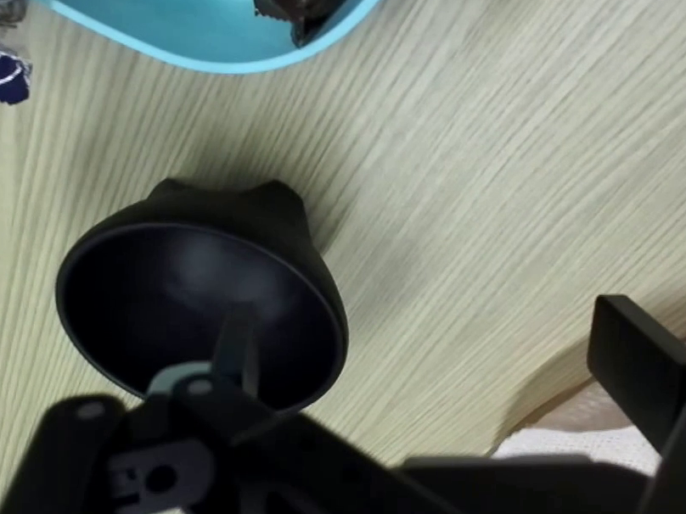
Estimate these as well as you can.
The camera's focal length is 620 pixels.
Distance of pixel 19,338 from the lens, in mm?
371 mm
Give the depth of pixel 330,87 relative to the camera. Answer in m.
0.243 m
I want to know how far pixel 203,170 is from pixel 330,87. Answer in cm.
7.1 cm
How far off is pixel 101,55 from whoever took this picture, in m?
0.242 m
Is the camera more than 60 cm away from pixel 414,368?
no
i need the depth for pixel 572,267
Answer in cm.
29.2 cm
